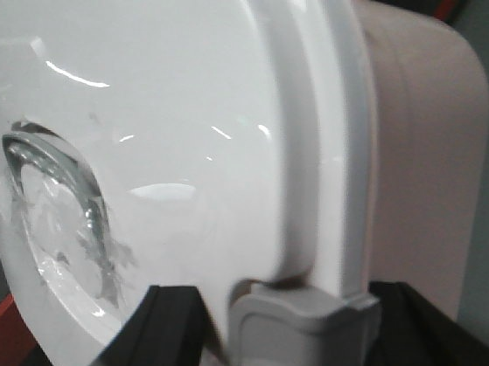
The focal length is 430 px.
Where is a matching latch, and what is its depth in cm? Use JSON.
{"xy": [299, 341], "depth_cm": 8.0}
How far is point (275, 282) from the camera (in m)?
0.09
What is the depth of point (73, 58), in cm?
11.9
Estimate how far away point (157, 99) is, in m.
0.10
